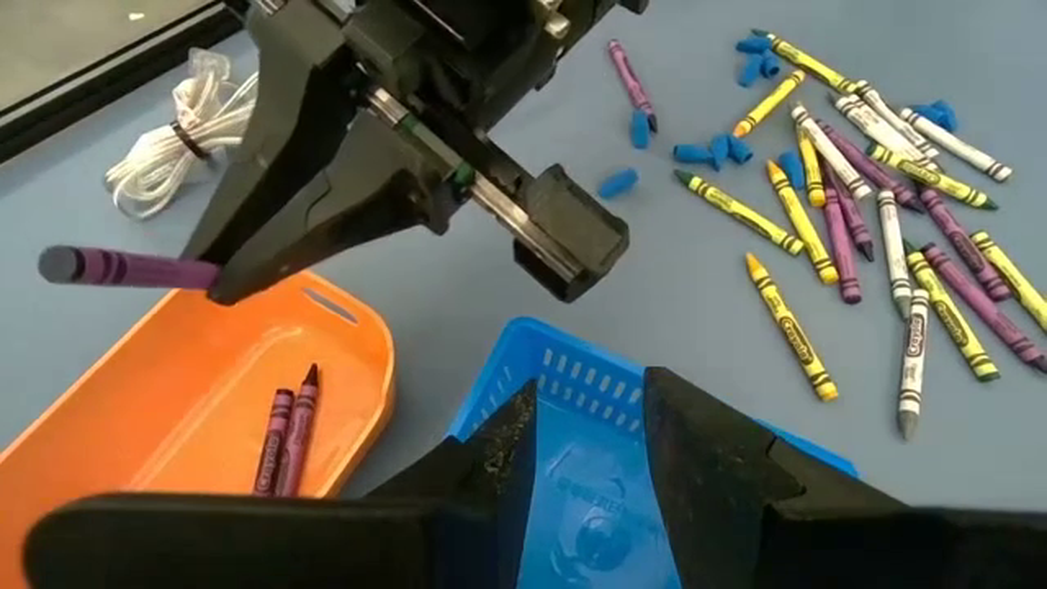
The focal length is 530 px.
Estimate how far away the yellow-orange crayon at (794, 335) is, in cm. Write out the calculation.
Actual span ≈ 9.1 cm
Edges: (749, 254), (831, 399)
Span in pixels = √((831 − 749)² + (399 − 254)²) = 167 px
Distance = focal length × actual span ÷ span in pixels = 530 × 9.1 ÷ 167 = 28.9 cm
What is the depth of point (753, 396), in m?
0.276
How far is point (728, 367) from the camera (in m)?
0.283
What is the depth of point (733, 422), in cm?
7.9
